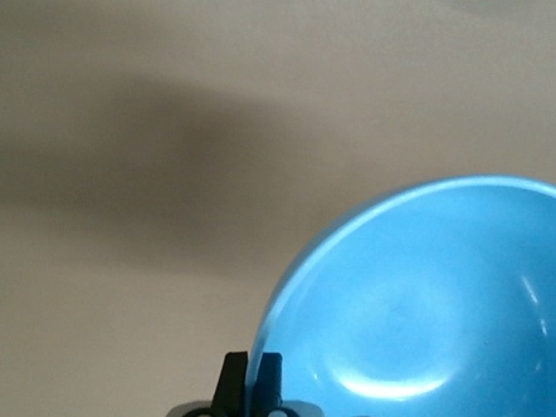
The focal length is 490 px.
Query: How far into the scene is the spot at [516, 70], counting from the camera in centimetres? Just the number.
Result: 37
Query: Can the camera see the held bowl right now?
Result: yes
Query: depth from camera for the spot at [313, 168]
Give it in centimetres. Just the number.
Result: 37
